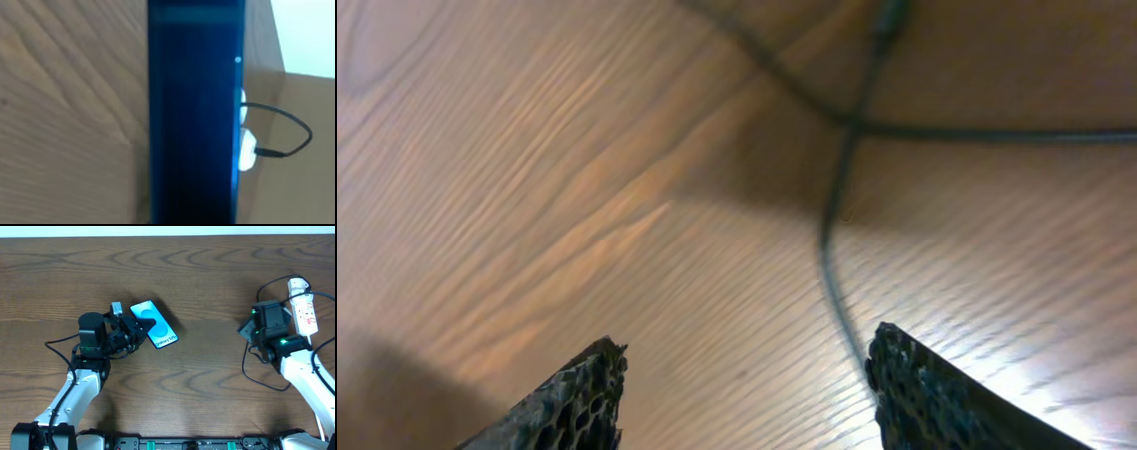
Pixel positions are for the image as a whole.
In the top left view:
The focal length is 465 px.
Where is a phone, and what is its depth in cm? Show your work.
Pixel: (195, 107)
Endpoints: (150, 149), (237, 149)
Apparent span = 237 - 150 = 87 px
Real span ≈ 1.0 cm
Distance = focal length * real span / apparent span = 465 * 1.0 / 87 = 5.3 cm
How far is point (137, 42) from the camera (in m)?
0.368
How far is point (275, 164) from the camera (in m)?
1.026
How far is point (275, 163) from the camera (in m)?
1.027
